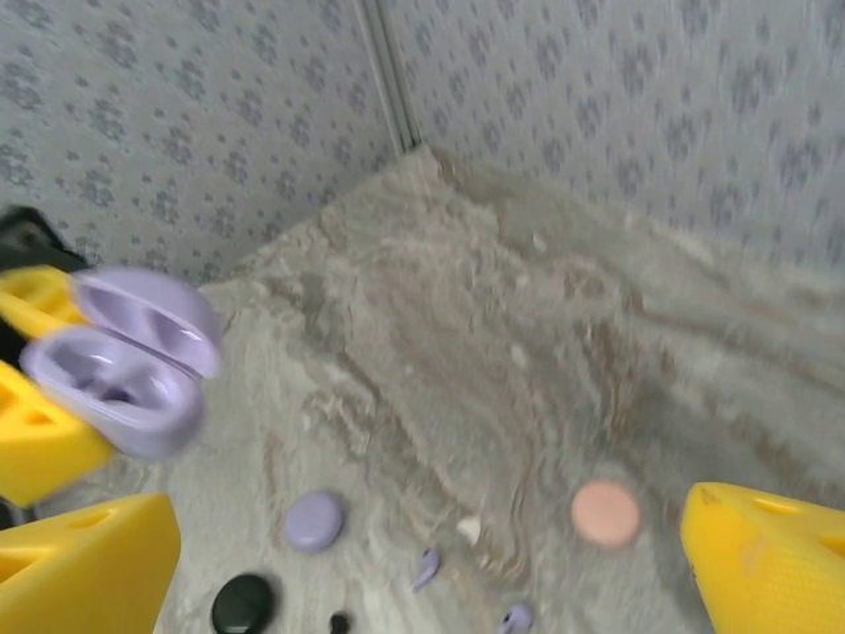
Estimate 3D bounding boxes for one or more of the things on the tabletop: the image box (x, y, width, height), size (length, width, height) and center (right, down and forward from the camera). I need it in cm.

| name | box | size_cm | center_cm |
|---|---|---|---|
| purple round disc | [284, 491, 59, 62] | [4.7, 4.5, 1.8] | [-9.0, 17.4, 43.2] |

